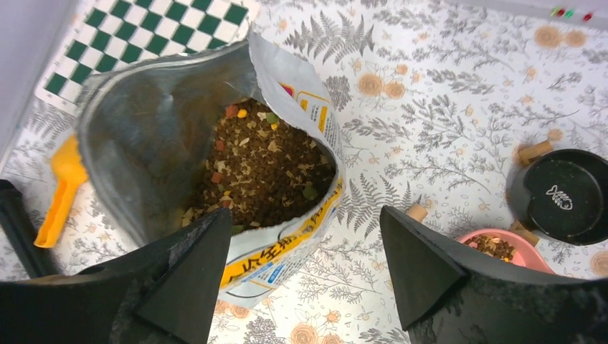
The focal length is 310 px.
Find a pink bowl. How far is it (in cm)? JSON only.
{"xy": [505, 236], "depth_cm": 41.2}
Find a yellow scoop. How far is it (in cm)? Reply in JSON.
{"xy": [68, 170], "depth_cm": 51.5}
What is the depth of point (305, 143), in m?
0.356
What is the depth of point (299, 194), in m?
0.350
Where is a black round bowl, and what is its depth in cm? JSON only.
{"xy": [558, 190], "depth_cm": 43.1}
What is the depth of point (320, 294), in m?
0.470
